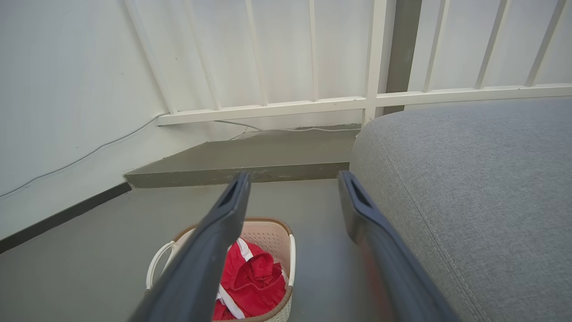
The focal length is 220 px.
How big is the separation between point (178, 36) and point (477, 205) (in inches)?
39.85

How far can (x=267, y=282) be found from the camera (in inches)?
17.67

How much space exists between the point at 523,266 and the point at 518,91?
883 mm

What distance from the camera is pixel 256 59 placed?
75.5 cm

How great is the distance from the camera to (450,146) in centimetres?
32.9

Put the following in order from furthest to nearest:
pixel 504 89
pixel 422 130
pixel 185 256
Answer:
pixel 504 89, pixel 422 130, pixel 185 256

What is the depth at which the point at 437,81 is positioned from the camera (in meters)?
0.803

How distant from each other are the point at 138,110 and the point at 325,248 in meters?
0.841

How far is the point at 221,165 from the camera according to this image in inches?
34.25

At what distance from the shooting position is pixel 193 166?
2.914 feet

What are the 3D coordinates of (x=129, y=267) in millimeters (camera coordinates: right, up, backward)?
(-442, -307, -606)

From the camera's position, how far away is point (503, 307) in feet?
0.530

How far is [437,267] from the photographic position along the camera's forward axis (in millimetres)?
218

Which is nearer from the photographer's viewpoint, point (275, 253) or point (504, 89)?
point (275, 253)

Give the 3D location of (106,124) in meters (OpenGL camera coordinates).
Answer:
(-0.657, 0.128, -0.785)

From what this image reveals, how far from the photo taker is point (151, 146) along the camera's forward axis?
0.914 metres

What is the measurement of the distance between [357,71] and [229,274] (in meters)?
0.929

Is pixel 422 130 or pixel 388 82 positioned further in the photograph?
pixel 388 82

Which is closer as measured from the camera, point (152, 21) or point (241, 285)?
point (241, 285)

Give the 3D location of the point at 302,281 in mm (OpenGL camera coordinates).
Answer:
(42, -290, -516)

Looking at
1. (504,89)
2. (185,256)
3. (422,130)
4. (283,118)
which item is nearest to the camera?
(185,256)

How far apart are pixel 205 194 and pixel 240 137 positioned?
36.2 centimetres

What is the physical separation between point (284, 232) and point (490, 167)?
374 millimetres
